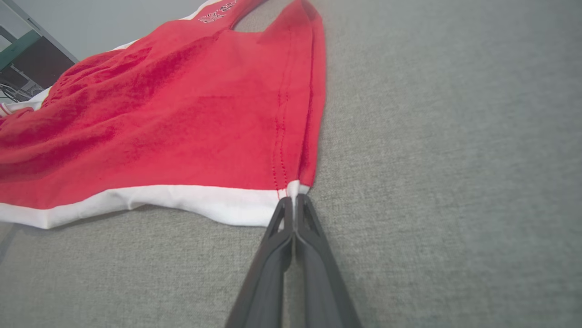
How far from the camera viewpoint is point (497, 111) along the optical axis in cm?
8.4

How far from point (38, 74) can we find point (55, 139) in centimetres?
150.9

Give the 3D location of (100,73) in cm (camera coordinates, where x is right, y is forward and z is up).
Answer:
(-20.3, 23.5, 11.7)

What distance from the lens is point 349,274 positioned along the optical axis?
79 mm

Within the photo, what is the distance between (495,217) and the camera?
2.76 inches

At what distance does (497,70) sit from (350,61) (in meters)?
0.067

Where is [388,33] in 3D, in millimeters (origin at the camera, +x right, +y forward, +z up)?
(56, 126, 85)

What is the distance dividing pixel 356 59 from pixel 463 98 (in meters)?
0.058

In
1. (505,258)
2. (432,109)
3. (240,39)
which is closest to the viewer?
(505,258)

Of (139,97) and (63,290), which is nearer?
(63,290)

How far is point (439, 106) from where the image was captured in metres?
0.094

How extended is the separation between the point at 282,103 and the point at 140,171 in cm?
9.9

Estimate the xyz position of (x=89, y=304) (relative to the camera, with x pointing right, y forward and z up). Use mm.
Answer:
(-109, 119, -66)

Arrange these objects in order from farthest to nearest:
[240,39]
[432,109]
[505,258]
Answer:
[240,39], [432,109], [505,258]

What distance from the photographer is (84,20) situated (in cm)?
58.4

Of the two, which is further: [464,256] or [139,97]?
[139,97]

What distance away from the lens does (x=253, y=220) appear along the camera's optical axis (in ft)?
0.336

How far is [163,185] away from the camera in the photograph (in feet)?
0.411

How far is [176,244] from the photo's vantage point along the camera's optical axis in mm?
111

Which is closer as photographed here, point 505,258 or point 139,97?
point 505,258

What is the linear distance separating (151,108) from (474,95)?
0.204m

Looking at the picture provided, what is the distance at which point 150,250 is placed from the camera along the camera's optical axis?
11.6 centimetres
